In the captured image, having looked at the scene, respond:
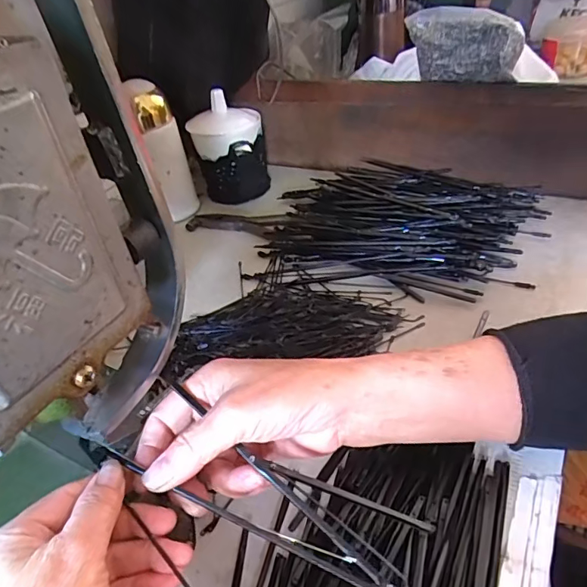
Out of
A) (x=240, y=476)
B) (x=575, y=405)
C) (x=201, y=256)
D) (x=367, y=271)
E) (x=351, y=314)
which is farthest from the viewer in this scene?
(x=201, y=256)

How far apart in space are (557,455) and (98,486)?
0.265 metres

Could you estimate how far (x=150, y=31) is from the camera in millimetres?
524

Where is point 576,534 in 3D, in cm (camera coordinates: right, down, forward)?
(42.2, 35.9, 71.2)

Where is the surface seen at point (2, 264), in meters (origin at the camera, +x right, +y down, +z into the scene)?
(-0.097, -0.010, 0.160)

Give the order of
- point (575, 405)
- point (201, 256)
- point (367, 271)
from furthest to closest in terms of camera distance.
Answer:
point (201, 256), point (367, 271), point (575, 405)

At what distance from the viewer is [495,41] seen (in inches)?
19.54

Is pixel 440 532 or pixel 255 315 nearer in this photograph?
pixel 440 532

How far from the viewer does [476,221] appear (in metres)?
0.476

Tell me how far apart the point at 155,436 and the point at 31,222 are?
148 mm

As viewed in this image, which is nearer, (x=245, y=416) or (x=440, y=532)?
(x=245, y=416)

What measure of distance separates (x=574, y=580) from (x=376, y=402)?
29.4 centimetres

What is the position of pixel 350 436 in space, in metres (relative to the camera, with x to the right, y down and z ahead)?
(0.032, 0.081, 0.270)

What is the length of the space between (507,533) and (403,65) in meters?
0.623

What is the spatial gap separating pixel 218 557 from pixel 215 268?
300 mm

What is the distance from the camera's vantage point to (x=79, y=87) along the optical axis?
214mm

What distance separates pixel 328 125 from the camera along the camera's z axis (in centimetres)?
61.9

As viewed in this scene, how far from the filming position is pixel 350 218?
51.4 cm

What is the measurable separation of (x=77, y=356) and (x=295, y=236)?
0.348 meters

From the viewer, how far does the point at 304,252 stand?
19.70 inches

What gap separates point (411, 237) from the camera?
0.468 m

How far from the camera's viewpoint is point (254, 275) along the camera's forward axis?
491mm

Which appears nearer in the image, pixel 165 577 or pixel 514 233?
pixel 165 577
